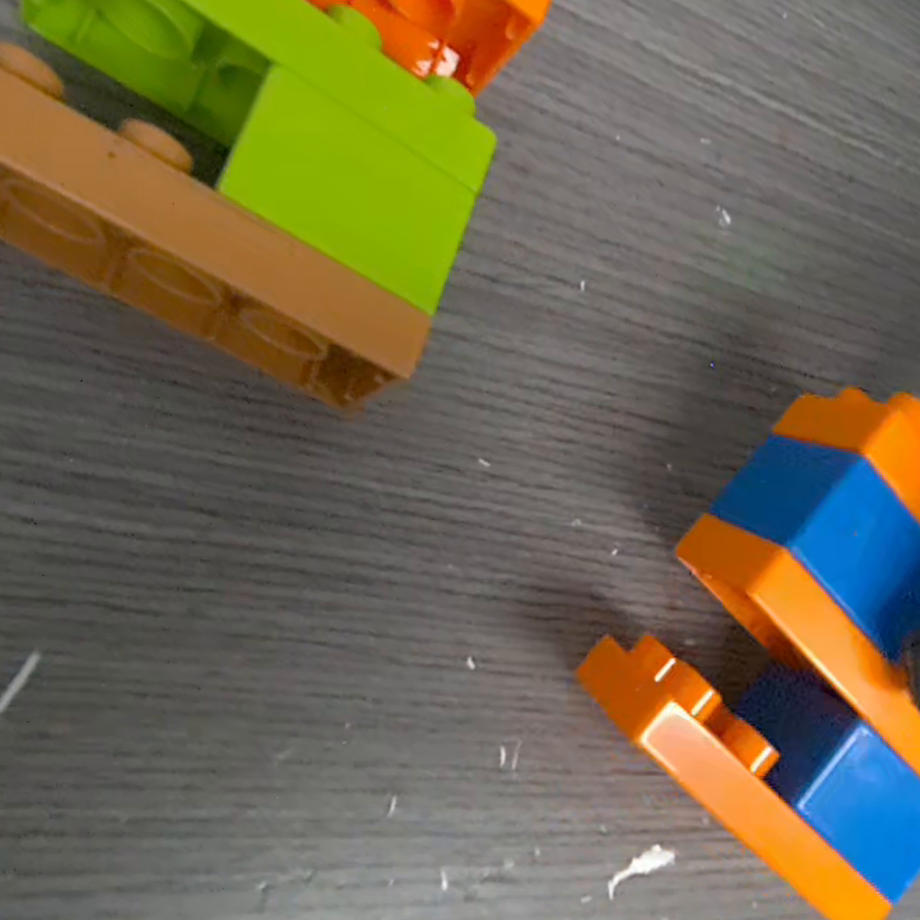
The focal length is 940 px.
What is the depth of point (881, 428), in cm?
15.9
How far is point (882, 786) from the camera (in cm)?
16.2
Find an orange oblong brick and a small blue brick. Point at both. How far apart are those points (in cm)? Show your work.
Orange oblong brick: at (650, 694), depth ≈ 15.3 cm
Small blue brick: at (846, 782), depth ≈ 16.0 cm
Gap across the image ≈ 3.7 cm
Depth gap = 16.0 - 15.3 = 0.7 cm
Total distance = √(gap across the image² + depth gap²) = √(3.7² + 0.7²) = 3.8 cm
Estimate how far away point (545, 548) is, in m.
0.18
